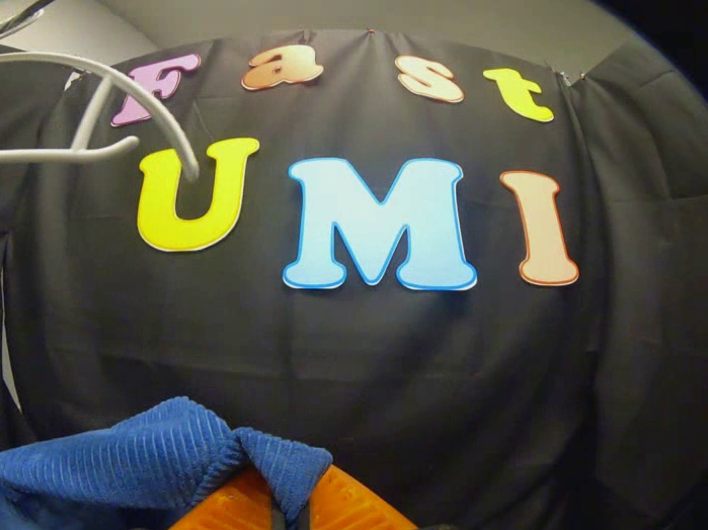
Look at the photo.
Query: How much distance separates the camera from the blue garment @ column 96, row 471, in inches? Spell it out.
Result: three inches
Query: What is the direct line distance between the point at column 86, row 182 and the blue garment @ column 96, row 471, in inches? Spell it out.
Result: thirty-six inches
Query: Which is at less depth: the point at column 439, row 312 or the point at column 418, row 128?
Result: the point at column 439, row 312
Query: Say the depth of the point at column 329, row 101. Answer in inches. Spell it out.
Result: twenty-seven inches
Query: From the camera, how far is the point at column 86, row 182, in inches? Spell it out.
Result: twenty-five inches
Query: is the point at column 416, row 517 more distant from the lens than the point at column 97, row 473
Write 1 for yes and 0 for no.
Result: 1
